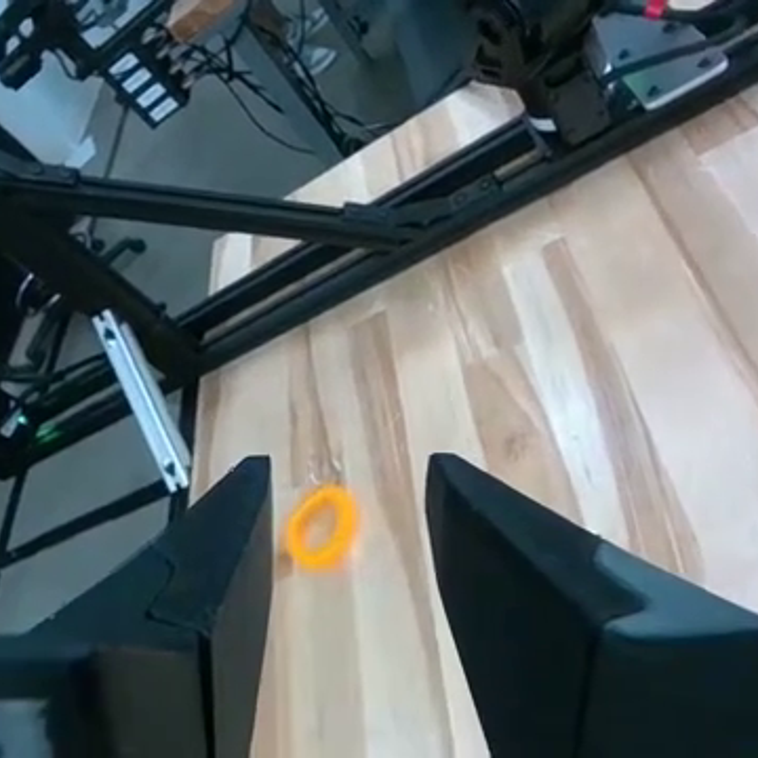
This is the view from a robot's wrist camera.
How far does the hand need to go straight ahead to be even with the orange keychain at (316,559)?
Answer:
10.1 in or so.
